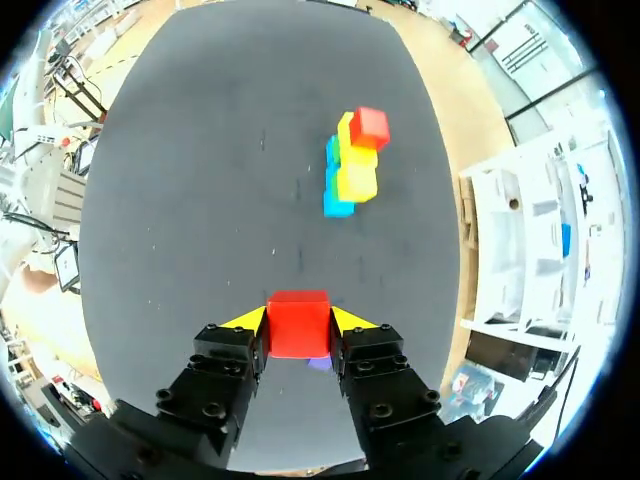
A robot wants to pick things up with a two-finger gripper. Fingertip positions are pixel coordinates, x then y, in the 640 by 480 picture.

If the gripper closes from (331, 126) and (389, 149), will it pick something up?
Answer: Yes

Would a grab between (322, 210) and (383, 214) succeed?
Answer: No

